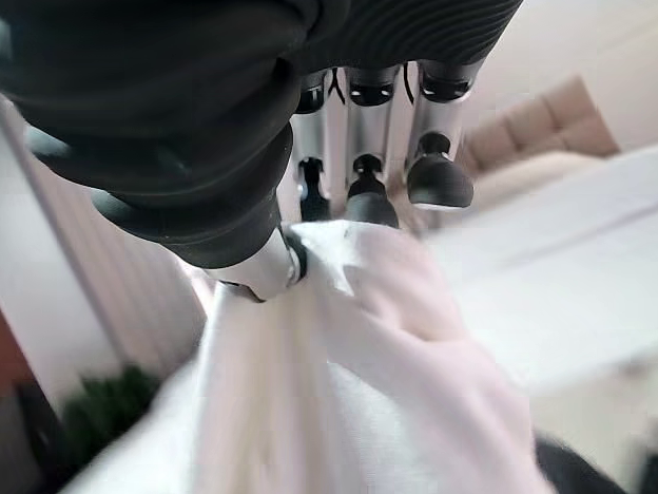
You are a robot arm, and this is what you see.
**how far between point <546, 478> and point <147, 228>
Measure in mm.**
289 mm.

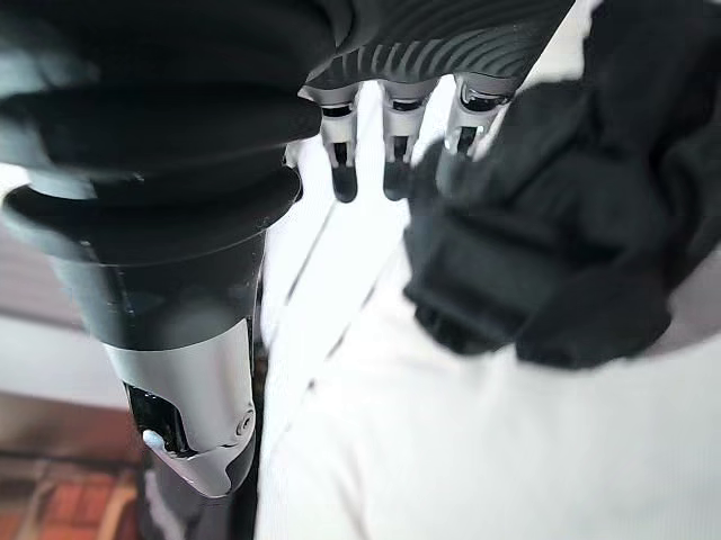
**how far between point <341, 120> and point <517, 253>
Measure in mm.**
221 mm.

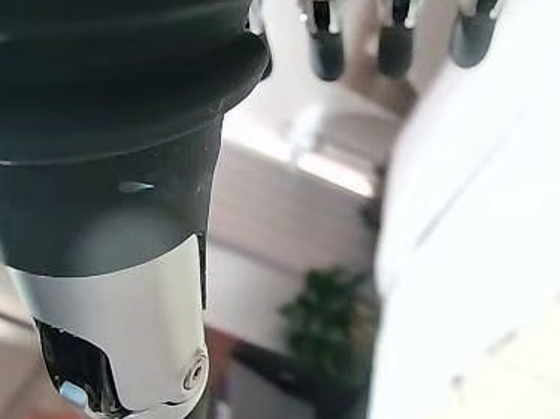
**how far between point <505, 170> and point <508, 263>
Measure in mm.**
171 mm.

